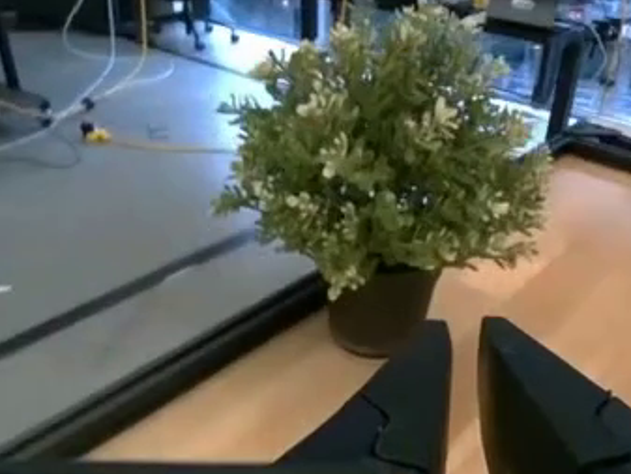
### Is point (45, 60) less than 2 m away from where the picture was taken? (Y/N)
N

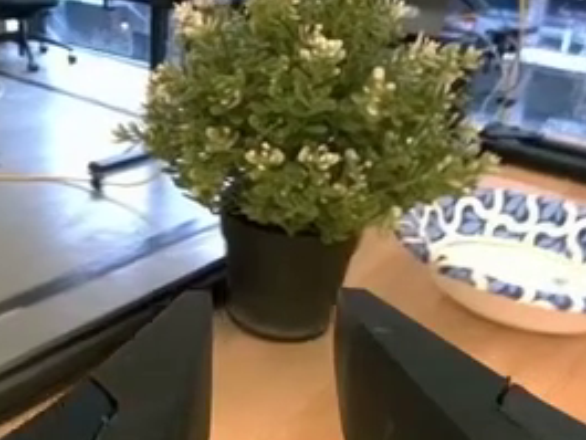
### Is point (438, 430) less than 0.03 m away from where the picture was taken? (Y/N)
N

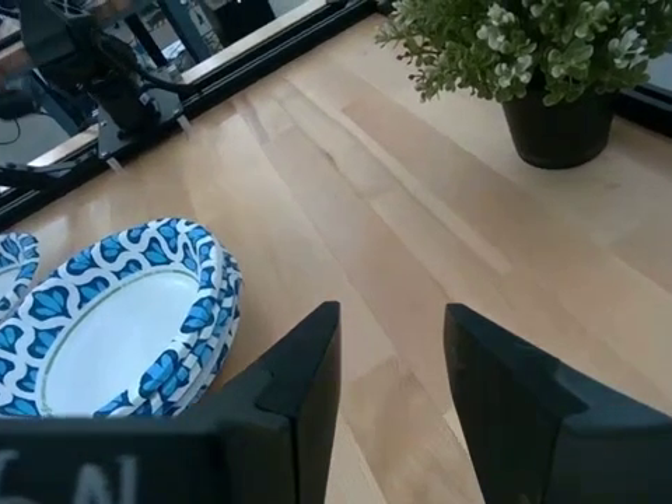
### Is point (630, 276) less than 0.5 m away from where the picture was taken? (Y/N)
Y

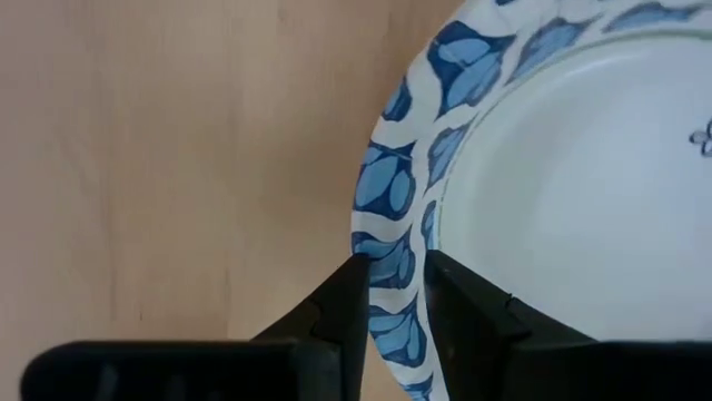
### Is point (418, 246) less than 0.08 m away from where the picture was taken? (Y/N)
N

